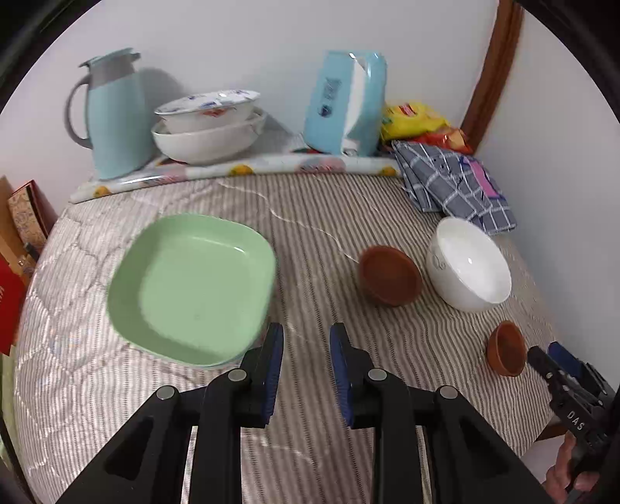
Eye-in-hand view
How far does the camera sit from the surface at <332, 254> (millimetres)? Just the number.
269

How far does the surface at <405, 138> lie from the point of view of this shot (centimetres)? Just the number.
42.5

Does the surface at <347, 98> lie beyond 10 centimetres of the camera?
yes

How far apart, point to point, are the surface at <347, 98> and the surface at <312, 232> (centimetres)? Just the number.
23.6

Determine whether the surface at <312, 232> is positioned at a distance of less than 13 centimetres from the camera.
no

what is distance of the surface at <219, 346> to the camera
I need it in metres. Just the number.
0.176

